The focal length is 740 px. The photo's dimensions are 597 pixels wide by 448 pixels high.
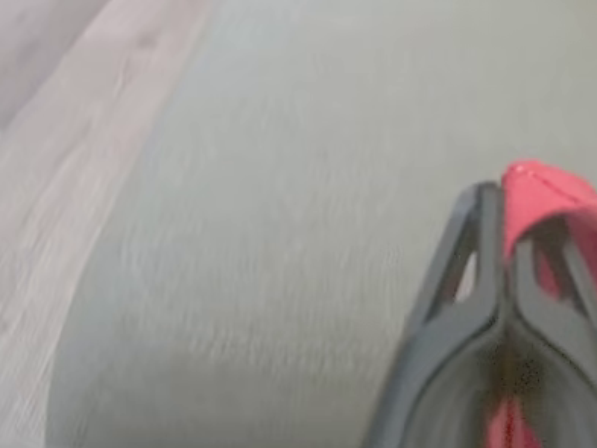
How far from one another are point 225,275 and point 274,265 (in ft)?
0.088

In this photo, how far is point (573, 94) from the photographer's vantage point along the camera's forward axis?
0.629 metres

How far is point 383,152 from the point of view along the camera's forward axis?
1.727 ft

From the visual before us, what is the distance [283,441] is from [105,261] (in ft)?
0.504

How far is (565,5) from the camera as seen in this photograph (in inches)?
32.74

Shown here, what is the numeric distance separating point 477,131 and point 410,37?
160 millimetres

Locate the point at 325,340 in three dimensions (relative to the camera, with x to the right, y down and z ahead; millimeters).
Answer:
(17, 64, 428)

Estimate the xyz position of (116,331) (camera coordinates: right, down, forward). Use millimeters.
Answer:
(-95, 57, 452)

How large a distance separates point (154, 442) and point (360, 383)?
110 millimetres

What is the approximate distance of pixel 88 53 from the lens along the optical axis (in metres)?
1.320

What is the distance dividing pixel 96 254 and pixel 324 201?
142 mm

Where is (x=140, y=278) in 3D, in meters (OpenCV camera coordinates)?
(-0.085, 0.029, 0.461)

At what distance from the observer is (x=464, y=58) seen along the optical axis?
2.132 feet

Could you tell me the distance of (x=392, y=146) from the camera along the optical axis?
0.533 meters

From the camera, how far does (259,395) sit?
16.71 inches

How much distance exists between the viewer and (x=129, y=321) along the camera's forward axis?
449 mm

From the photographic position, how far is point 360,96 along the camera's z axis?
1.912 ft
